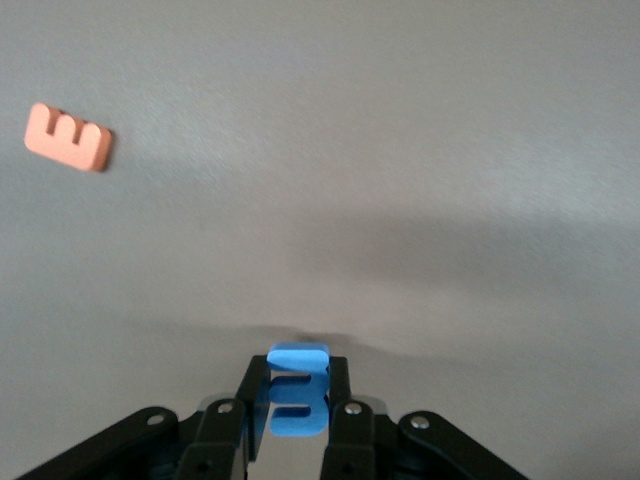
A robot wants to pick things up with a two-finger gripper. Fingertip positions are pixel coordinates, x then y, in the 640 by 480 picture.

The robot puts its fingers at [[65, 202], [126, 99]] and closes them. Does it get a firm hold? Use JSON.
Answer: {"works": true}

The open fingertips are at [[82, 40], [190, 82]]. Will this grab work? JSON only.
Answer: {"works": false, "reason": "misses"}

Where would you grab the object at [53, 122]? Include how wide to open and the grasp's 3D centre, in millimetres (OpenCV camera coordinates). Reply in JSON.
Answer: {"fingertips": [[60, 186], [84, 91]], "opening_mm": 43, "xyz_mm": [-110, -46, 168]}

